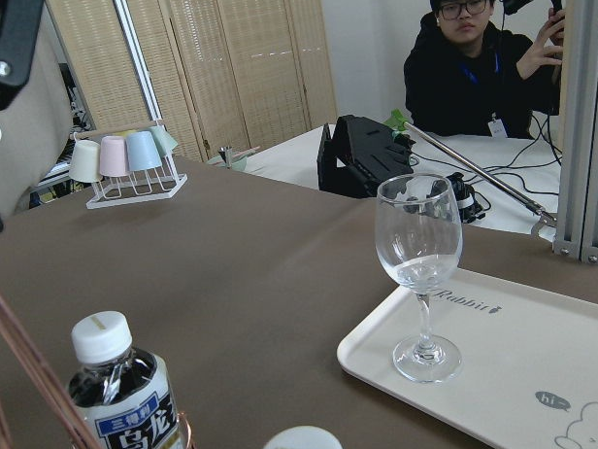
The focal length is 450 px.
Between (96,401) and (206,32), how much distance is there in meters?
2.00

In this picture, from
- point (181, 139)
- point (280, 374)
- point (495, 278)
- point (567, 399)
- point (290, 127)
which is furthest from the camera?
point (290, 127)

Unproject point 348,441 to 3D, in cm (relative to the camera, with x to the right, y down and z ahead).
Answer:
(4.4, 19.6, 40.6)

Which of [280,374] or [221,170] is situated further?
[221,170]

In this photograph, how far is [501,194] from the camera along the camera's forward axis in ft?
3.31

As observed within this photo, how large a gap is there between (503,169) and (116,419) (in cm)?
110.7

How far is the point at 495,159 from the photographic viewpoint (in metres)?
1.20

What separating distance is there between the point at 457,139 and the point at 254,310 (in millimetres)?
1043

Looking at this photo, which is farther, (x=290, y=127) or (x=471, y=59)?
(x=290, y=127)

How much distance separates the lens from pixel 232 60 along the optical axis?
216.8 cm

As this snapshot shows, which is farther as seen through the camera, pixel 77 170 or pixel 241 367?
pixel 77 170

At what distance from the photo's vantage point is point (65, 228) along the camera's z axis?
102.4 cm

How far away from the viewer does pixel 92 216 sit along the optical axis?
1071mm

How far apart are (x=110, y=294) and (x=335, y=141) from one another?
63.9cm

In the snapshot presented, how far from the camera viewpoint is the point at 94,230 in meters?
0.98

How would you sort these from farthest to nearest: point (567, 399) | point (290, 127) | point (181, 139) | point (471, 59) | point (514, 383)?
point (290, 127) > point (181, 139) > point (471, 59) > point (514, 383) > point (567, 399)

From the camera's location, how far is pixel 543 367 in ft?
1.44

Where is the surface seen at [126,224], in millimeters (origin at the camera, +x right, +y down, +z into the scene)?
(-377, 1, 979)

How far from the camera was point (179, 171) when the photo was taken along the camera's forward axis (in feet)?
4.18

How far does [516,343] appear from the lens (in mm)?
471

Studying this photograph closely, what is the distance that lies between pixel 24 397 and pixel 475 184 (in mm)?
975

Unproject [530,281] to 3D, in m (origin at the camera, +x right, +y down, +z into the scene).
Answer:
(0.285, 0.070, 0.555)

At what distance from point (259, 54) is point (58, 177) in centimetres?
112.9
